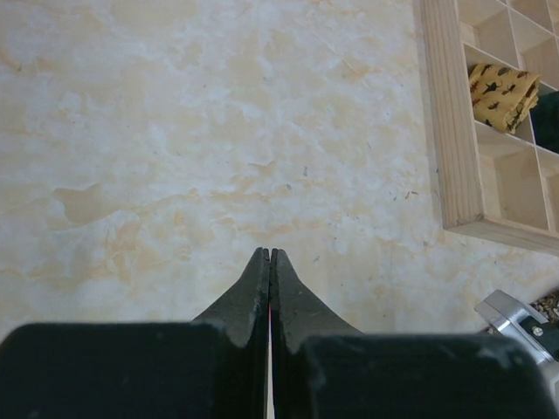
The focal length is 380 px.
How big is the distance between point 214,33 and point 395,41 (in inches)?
9.57

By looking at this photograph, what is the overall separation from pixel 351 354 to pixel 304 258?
0.970 feet

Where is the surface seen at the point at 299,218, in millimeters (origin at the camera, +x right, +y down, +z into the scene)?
(17, 8, 336)

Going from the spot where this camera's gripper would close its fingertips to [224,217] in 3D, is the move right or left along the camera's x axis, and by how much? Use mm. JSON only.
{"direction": "left", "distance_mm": 40}

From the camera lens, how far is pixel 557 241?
1.430 feet

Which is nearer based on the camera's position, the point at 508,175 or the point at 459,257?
the point at 459,257

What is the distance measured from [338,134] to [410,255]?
14.3cm

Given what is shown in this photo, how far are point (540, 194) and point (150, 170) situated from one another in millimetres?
430

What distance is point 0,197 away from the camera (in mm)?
237

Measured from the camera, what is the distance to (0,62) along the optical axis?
0.847ft

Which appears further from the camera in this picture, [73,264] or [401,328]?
[401,328]

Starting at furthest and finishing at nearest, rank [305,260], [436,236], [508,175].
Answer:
1. [508,175]
2. [436,236]
3. [305,260]

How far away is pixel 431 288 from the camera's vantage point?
0.386 meters

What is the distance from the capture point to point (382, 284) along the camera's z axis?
1.176 ft

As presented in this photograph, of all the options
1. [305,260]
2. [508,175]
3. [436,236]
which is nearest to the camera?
[305,260]

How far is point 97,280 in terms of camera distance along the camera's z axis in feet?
0.820

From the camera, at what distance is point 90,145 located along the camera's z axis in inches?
10.68

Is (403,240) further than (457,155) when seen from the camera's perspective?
No

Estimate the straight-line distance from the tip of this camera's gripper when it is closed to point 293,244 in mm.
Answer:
179

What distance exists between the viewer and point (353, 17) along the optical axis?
0.448 metres

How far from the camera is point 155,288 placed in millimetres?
265

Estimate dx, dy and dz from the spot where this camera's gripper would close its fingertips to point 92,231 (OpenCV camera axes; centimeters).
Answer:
(-12.6, -0.4, 10.7)

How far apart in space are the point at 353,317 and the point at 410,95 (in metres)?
0.279

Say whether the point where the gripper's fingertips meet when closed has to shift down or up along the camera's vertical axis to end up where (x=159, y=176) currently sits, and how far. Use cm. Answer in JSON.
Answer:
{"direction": "up", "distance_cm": 4.5}

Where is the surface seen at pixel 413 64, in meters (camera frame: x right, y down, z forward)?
(0.168, -0.183, 0.476)

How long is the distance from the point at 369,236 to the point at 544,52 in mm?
462

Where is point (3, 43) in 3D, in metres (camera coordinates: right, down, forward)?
(-0.198, -0.119, 0.262)
